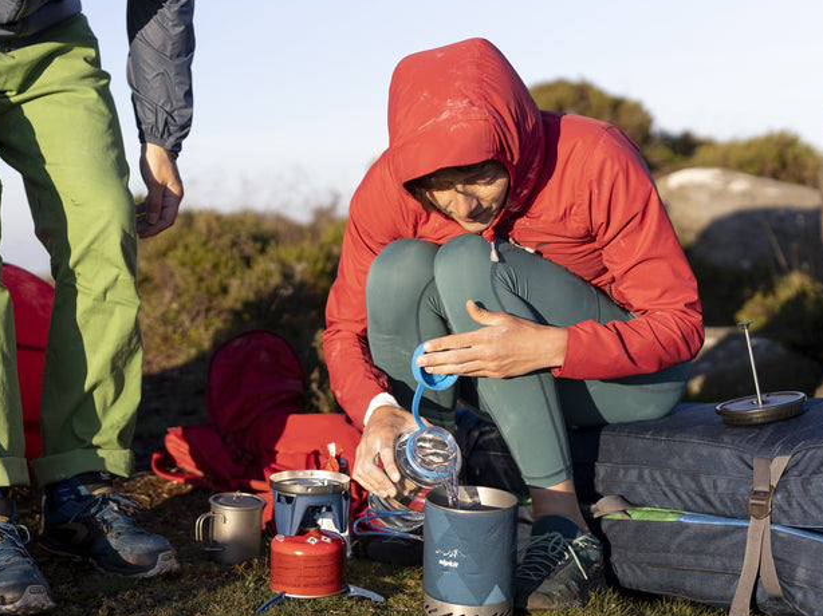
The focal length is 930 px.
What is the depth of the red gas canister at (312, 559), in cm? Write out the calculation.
Edges: (269, 563), (346, 563)
Actual size ~ 19.4 cm
Size in the image = 346 - 269 = 77 px
Depth = focal length * actual size / size in the image = 930 * 19.4 / 77 = 234.3 cm
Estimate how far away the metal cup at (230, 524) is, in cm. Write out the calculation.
Edges: (230, 492), (230, 564)
Actual size ~ 21.6 cm
Size in the image = 564 - 492 = 72 px
Depth = focal length * actual size / size in the image = 930 * 21.6 / 72 = 279.0 cm
